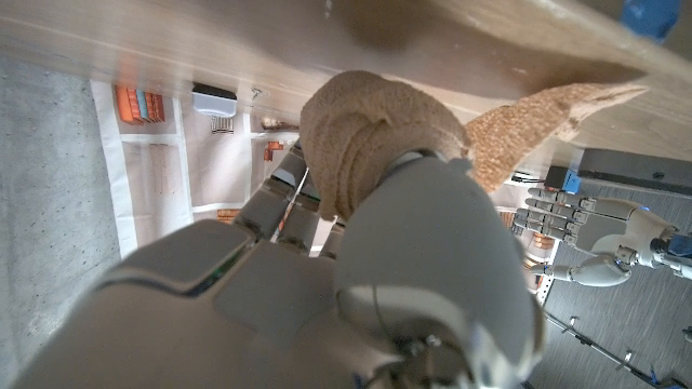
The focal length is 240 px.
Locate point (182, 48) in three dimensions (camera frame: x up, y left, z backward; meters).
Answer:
(0.102, 0.120, -0.172)

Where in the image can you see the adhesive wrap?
[373, 134]

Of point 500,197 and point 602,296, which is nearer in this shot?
point 500,197

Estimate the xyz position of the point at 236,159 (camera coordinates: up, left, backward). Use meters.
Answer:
(0.124, 0.351, -0.739)

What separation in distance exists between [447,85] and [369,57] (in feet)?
0.170

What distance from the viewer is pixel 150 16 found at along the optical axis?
0.418 ft

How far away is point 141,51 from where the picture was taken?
204 millimetres

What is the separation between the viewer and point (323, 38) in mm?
113

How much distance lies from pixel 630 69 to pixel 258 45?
0.551 feet

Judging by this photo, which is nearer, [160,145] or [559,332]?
[160,145]

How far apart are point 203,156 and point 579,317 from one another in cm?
242.7

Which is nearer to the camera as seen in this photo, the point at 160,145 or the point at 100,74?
the point at 100,74

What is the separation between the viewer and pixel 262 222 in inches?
4.06

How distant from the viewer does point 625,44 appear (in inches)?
3.00

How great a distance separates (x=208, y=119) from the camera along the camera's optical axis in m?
0.692

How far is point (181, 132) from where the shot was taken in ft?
2.242

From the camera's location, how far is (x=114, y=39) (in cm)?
18.7

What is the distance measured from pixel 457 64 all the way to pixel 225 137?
0.747 meters
